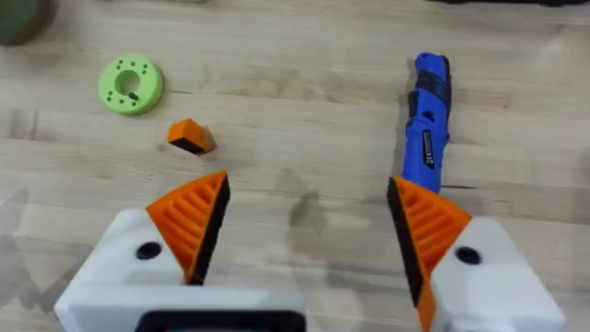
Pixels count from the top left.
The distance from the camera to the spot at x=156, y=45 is 510 mm.
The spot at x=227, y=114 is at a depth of 484 mm.
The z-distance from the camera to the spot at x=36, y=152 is 496 mm.
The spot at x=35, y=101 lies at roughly 509 mm from the camera.
